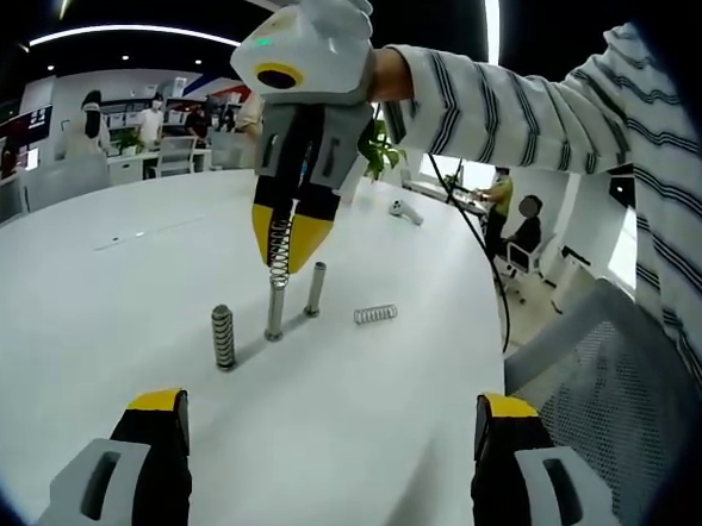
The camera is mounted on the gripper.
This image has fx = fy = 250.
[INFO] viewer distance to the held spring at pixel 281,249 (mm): 182
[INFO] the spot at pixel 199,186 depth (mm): 715
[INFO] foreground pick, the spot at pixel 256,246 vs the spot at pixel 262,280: spot at pixel 262,280
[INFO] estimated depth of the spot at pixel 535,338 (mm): 238
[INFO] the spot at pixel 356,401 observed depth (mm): 176
